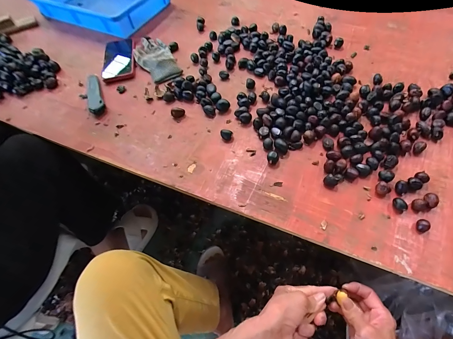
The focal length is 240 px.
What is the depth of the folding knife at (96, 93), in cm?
57.5
